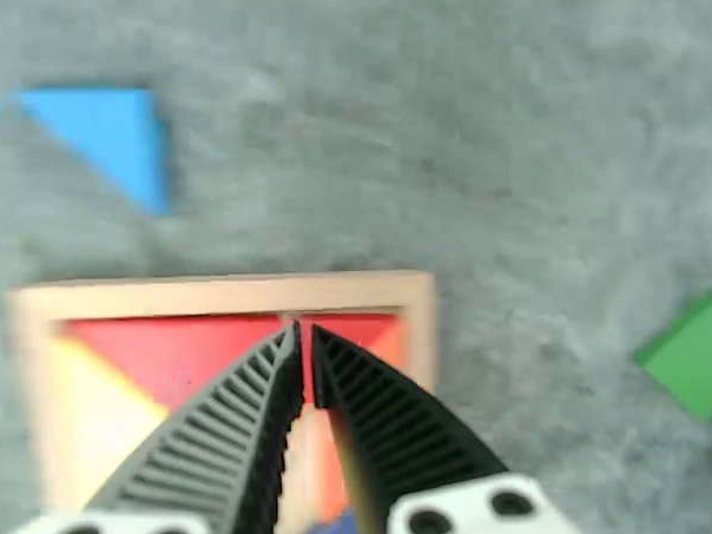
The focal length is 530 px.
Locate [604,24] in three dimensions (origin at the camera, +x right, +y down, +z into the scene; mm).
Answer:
(77, -75, 166)

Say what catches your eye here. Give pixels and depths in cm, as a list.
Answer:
- blue triangle (107, 134): 14.5 cm

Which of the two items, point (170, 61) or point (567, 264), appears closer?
point (170, 61)

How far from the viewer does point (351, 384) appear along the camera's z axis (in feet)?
0.351

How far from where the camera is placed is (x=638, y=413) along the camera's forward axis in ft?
0.649

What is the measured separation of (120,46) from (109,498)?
0.123m

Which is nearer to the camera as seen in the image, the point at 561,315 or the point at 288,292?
the point at 288,292

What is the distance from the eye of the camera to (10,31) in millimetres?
145

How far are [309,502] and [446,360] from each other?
6.6cm

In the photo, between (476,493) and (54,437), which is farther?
(54,437)

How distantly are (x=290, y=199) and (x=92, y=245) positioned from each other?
0.060 m

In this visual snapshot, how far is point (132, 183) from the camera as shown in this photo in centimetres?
14.9

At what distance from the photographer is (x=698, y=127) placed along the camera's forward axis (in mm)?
177

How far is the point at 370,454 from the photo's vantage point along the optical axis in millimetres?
89

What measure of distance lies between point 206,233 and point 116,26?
62 millimetres

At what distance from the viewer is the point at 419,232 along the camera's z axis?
172mm

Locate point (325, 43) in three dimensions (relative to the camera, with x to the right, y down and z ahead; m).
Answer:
(-0.009, -0.065, 0.156)

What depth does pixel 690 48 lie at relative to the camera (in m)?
0.171
